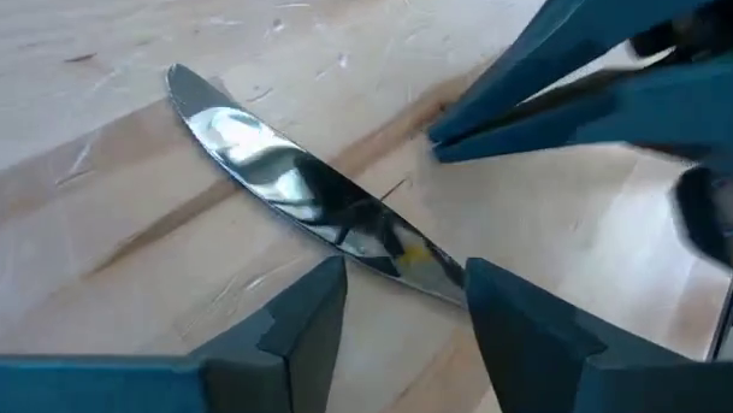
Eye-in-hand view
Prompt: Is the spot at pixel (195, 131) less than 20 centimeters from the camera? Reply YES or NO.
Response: YES.

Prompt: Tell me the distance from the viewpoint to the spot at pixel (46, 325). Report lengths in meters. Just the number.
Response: 0.076

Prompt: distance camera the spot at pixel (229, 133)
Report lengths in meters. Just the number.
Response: 0.097

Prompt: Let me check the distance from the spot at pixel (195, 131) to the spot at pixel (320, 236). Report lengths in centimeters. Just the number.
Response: 4.1

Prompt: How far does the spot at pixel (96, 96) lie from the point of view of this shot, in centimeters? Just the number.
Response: 8.4

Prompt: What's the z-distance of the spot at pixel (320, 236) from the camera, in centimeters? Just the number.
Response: 10.7

